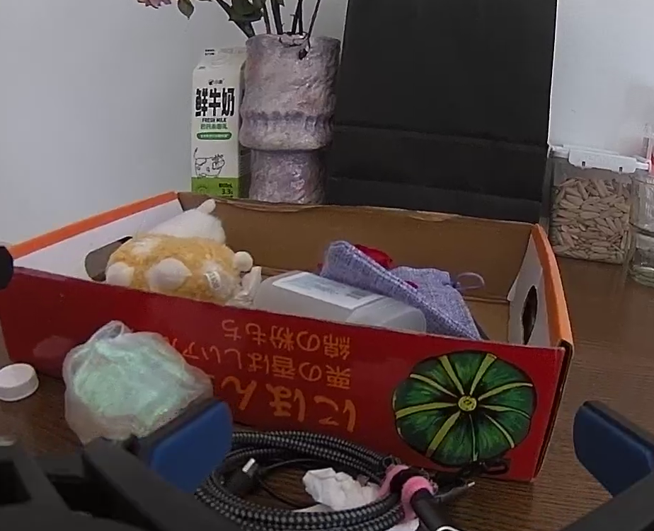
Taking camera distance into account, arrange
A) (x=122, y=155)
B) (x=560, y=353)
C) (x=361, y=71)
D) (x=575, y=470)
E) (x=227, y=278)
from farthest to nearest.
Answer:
(x=122, y=155)
(x=361, y=71)
(x=227, y=278)
(x=575, y=470)
(x=560, y=353)

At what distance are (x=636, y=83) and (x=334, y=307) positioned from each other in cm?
55.8

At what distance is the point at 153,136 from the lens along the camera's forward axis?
858 mm

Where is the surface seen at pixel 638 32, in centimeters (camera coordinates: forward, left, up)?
(53.4, -38.3, 30.3)

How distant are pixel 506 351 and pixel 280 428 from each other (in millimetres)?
111

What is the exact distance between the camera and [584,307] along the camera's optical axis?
1.343 ft

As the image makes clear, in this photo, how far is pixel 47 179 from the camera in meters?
1.000

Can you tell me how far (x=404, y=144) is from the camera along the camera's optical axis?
0.590 m

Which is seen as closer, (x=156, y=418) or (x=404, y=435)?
(x=156, y=418)

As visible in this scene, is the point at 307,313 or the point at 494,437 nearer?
the point at 494,437

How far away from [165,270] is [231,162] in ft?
1.370

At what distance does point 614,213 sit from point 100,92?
0.870 meters

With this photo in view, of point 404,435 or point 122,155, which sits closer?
point 404,435

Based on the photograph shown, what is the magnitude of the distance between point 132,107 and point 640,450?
933 millimetres

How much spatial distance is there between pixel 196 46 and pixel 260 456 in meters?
0.733

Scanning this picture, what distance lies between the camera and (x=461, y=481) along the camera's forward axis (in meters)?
0.203

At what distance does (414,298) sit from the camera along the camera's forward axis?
0.237m

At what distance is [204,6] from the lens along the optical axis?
0.757 metres

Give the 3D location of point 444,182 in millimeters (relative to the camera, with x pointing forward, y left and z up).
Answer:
(581, -132, 95)

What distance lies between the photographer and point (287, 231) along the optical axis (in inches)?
17.89

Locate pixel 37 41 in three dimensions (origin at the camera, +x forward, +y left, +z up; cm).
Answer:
(92.2, 63.1, 46.9)

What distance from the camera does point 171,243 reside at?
340 millimetres

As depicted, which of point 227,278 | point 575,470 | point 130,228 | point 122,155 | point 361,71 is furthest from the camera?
point 122,155
